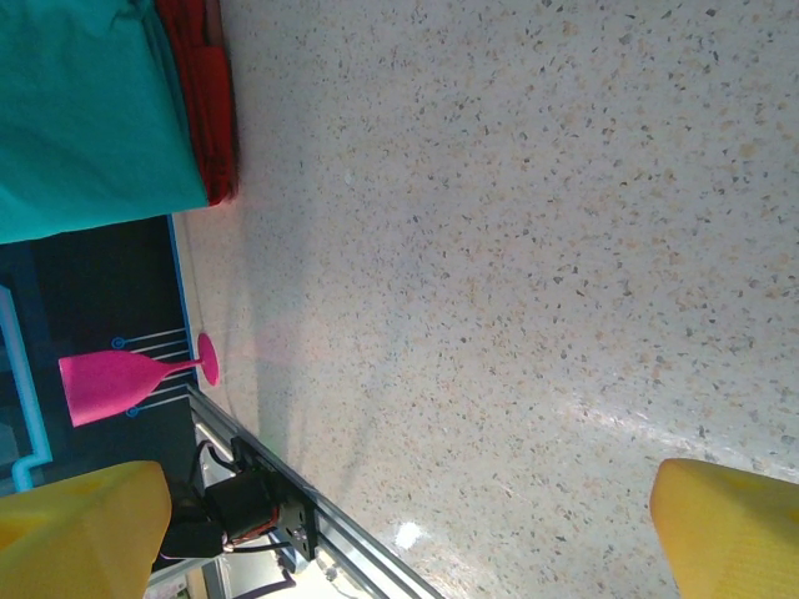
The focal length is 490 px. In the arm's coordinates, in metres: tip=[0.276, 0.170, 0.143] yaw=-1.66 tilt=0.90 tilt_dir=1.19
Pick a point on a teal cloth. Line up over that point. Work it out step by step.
Teal cloth: at (95, 146)
Spot straight below the gripper: (694, 342)
Gap right in the image: about -0.415 m
Gap up in the image: about 0.094 m
Image right, in the arm's axes = (cos(yaw), sin(yaw)) = (cos(-1.66), sin(-1.66)) = (-0.089, -0.996)
Image up, in the arm's axes = (-sin(yaw), cos(yaw)) = (0.996, -0.089)
Move = gap right * image right + gap up * image up = -0.415 * (-0.089, -0.996) + 0.094 * (0.996, -0.089) = (0.131, 0.405) m
Goal = tip + move = (0.276, 0.170) + (0.131, 0.405) = (0.407, 0.575) m
Length of the move = sqrt(0.131^2 + 0.405^2) = 0.426 m
Lined up before the move (within 0.02 m)? 0.426 >= 0.02, so no
